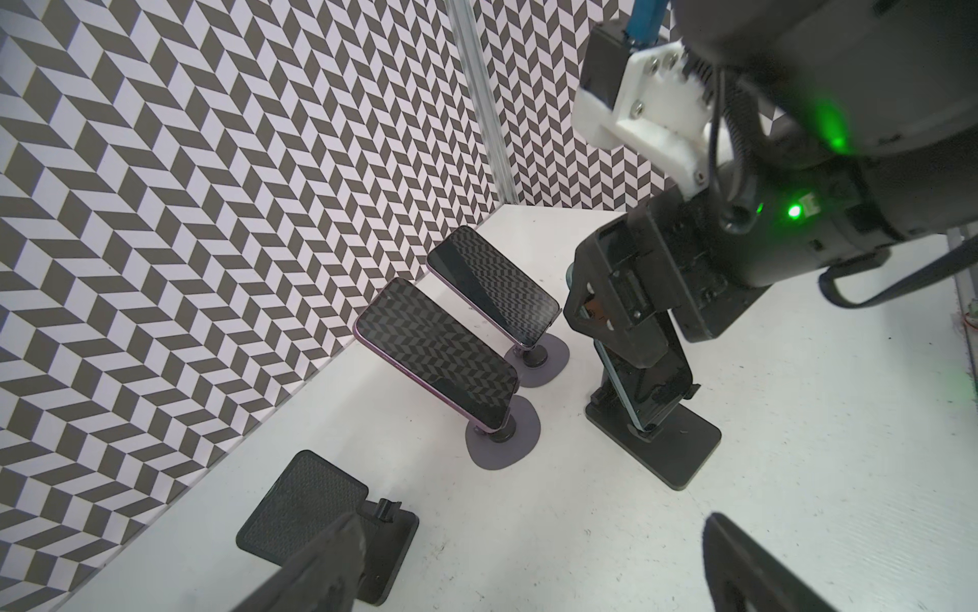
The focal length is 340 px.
[request] Within the frame, could more equal-width items be lined up side by side to the left of the black phone stand at (674,449) than to its right?
[reply] Yes
[request] Which edge of the image, left or right, is the gripper closer to than the purple-edged phone at (405,328) is?
[reply] Right
